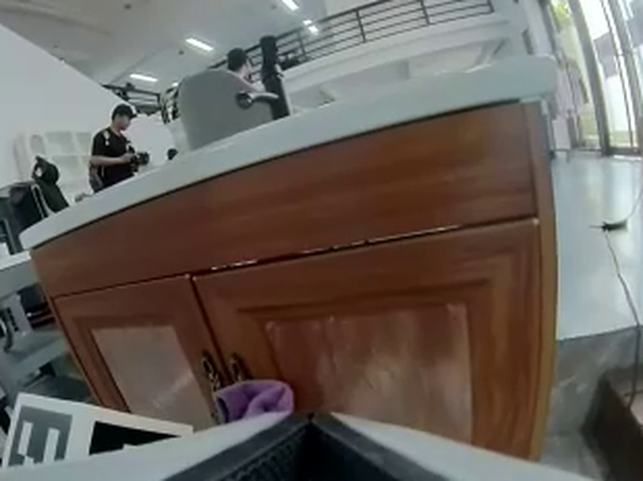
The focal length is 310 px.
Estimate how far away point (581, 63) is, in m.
3.039
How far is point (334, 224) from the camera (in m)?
0.220
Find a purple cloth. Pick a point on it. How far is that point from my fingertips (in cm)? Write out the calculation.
Where the fingertips would meet: at (294, 404), depth: about 10.7 cm
Purple cloth: at (241, 401), depth: about 25.4 cm
Forward = object depth - fingertip depth = 25.4 - 10.7 = 14.7 cm
Right of the fingertips: about -5.5 cm
Down from the fingertips: about 7.2 cm
Straight-line distance = sqrt(forward^2 + right^2 + down^2) = sqrt(14.7^2 + (-5.5)^2 + 7.2^2) = 17.3 cm
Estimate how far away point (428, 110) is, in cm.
18.1
